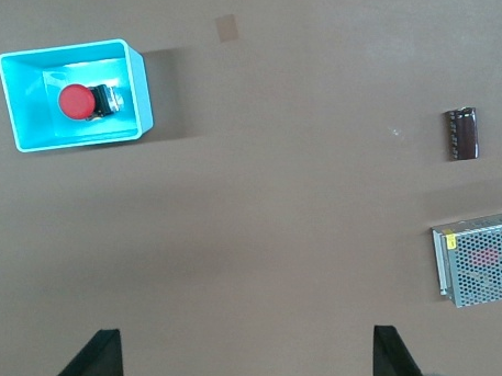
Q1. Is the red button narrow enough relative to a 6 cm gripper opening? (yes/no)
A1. yes

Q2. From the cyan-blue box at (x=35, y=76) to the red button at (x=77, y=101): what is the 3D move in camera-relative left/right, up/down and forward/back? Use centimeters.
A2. 7.7 cm right, then 4.1 cm down, then 5.4 cm back

